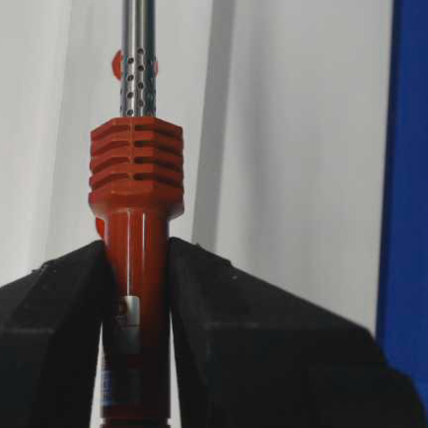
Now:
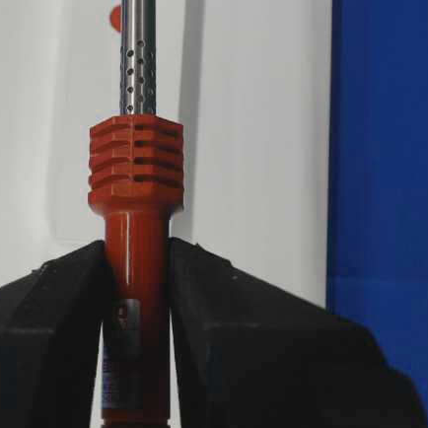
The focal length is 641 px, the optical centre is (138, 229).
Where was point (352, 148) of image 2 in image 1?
[407, 217]
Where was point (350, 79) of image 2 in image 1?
[408, 130]
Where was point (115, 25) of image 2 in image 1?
[117, 71]
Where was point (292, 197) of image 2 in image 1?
[331, 280]
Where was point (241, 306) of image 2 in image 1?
on the gripper
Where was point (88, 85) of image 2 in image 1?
[81, 145]
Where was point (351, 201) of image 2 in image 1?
[403, 283]
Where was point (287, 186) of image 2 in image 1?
[326, 266]
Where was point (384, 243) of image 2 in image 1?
out of view
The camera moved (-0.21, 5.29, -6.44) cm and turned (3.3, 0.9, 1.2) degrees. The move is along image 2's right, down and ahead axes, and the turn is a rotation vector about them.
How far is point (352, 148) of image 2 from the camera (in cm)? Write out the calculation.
Match in image 1: (407, 217)
Lens distortion: small
Corrected for the turn = (407, 217) rotated by (-3.3, -0.9, -1.2) degrees = (395, 248)
Disparity in y = 248 - 148 = 100 px
Pixels from centre = 248 - 229 = 19 px
Depth = (focal length * move down - pixels from centre * move ahead) / disparity = (641 * 5.29 - 19 * (-6.44)) / 100 = (3390.89 - (-122.36)) / 100 = 3513.25 / 100 = 35.1 cm
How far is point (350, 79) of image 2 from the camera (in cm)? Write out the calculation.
Match in image 1: (408, 130)
Lens distortion: small
Corrected for the turn = (408, 130) rotated by (-3.3, -0.9, -1.2) degrees = (393, 163)
Disparity in y = 163 - 79 = 84 px
Pixels from centre = 163 - 229 = -66 px
Depth = (focal length * move down - pixels from centre * move ahead) / disparity = (641 * 5.29 - (-66) * (-6.44)) / 84 = (3390.89 - 425.04) / 84 = 2965.85 / 84 = 35.3 cm
